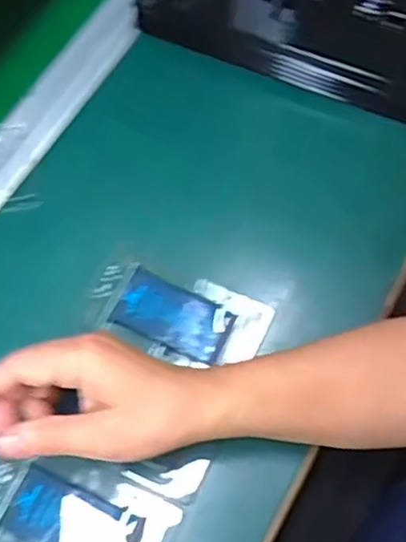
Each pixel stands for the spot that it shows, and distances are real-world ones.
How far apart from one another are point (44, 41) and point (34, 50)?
2.4cm

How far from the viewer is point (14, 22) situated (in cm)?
104.8

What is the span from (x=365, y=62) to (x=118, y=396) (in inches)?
13.25

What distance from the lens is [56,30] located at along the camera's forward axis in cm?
107.0

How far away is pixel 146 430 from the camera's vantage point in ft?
1.138

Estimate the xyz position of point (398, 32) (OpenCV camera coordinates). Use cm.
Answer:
(16.3, -19.8, 53.0)

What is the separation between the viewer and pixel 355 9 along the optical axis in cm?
53.8

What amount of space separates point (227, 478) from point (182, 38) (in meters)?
0.364

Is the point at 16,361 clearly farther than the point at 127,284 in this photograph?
No

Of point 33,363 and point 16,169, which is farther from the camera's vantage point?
point 16,169

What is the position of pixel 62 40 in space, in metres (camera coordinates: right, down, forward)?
(-0.233, -0.383, 1.086)

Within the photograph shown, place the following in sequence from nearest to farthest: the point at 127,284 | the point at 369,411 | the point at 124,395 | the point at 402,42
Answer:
the point at 124,395 < the point at 369,411 < the point at 127,284 < the point at 402,42

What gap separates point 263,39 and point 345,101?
0.085 metres

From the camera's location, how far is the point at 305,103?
54.7 centimetres

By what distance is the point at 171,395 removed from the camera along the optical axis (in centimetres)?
35.0

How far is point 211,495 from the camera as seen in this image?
41.6cm

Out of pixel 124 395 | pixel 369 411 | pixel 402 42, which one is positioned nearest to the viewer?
pixel 124 395

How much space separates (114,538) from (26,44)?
2.945ft

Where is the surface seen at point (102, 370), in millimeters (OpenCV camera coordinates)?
(-55, 55, 351)

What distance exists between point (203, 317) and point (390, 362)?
5.40 inches

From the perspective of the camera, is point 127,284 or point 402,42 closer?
point 127,284

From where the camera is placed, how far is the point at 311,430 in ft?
1.285

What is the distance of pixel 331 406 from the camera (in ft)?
1.250
